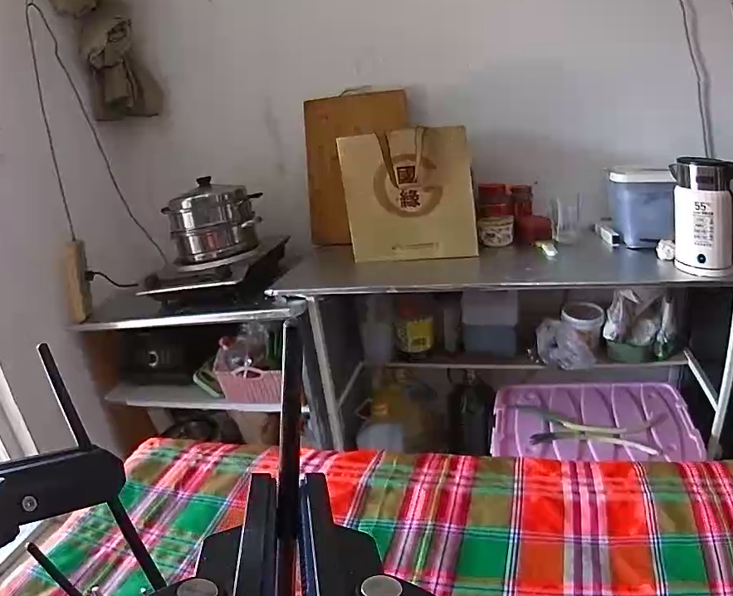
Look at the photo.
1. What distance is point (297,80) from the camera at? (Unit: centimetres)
About 144.0 cm from the camera.
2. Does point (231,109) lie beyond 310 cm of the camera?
No.
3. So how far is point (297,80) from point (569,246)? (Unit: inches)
I'd say 35.5 in.
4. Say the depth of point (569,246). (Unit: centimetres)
Somewhere near 122.3 cm.
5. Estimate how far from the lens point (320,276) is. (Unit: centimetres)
Point (320,276) sits about 121.3 cm away.
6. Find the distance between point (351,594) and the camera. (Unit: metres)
The depth is 0.075 m.
